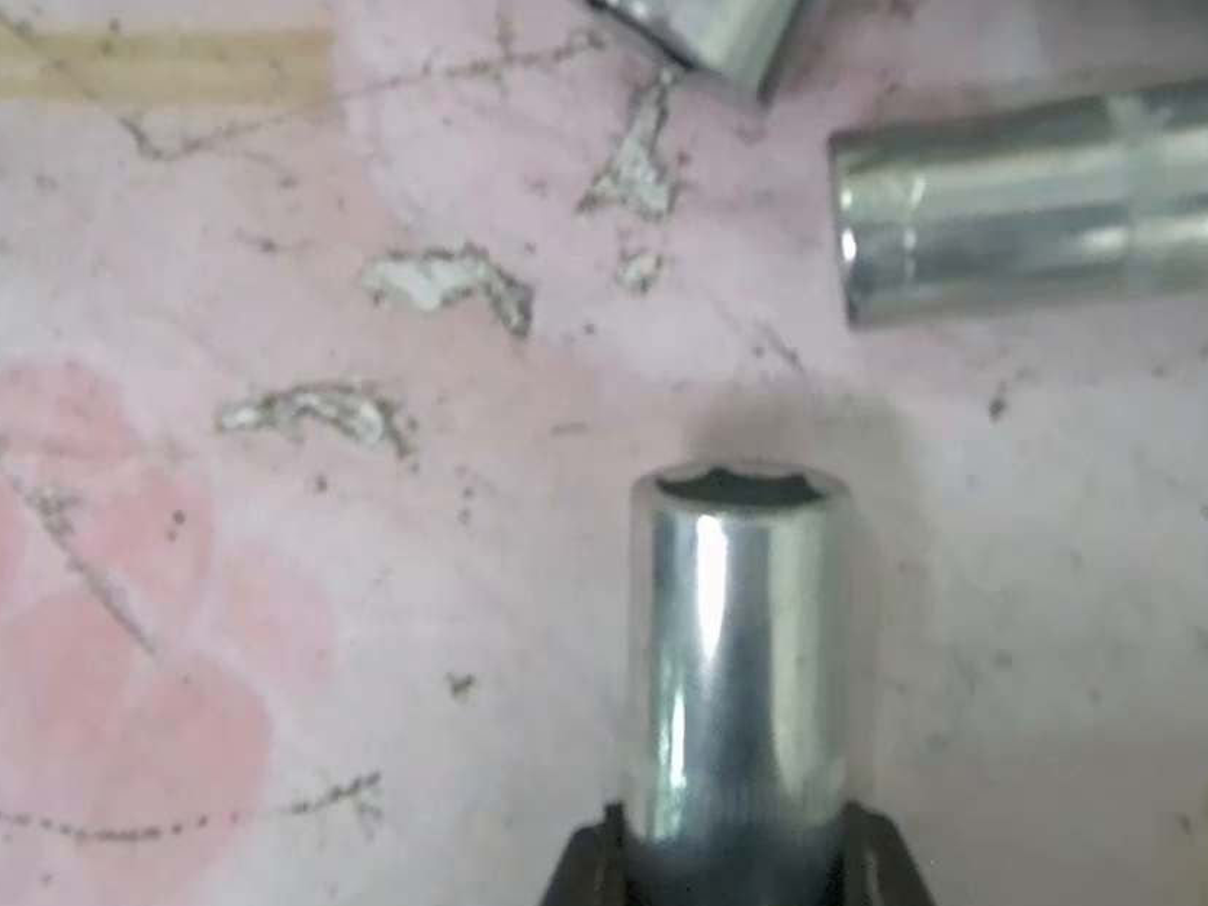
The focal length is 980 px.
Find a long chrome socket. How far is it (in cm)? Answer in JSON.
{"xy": [738, 755], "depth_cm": 8.1}
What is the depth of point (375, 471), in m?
0.102
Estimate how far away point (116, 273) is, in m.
0.104
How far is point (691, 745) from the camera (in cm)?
8.2
